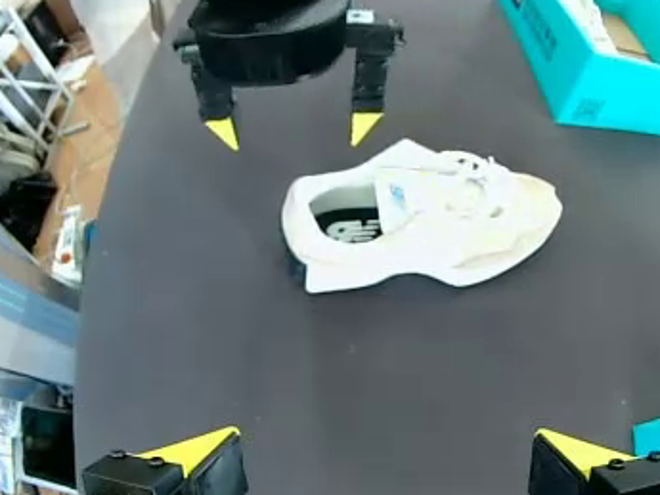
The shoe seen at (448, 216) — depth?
approx. 33.6cm
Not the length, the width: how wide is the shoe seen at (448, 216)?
approx. 12.5cm
